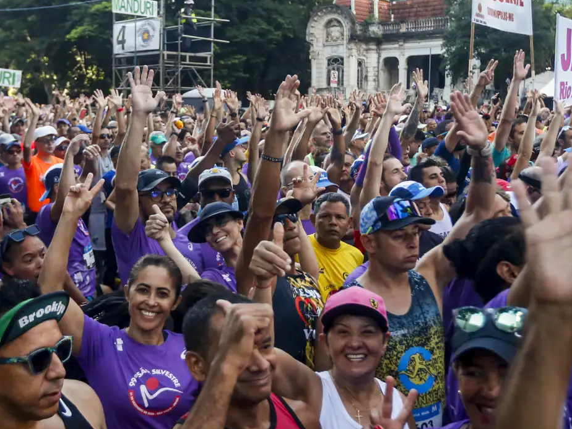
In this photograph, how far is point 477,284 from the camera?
12.4 feet

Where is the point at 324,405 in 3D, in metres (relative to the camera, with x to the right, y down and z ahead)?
(0.15, 0.73, 3.03)

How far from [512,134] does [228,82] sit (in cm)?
2985

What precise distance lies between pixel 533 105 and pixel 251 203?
5.14 m

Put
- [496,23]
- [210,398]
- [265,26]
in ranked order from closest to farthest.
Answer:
[210,398], [496,23], [265,26]

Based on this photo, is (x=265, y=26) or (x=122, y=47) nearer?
(x=122, y=47)

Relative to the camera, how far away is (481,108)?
1977cm

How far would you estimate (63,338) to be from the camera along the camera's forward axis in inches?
105

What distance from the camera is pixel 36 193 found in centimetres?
845

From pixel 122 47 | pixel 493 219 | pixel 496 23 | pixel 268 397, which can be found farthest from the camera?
pixel 122 47

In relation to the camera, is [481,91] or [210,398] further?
[481,91]

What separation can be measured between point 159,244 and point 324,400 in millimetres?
2154

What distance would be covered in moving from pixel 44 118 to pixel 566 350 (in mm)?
14091

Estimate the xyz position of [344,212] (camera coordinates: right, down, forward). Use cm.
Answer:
(35, -1, 487)

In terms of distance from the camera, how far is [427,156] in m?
7.88

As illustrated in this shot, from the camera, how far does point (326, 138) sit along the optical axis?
30.9ft

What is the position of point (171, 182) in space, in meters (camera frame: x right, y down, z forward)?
(-0.80, -0.22, 5.47)

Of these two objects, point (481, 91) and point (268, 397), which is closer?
point (268, 397)

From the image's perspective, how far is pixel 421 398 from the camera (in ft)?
11.2

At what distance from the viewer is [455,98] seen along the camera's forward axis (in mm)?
4261

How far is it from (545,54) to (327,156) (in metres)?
29.4

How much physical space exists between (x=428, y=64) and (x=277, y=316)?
4397cm

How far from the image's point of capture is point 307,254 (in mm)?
4644
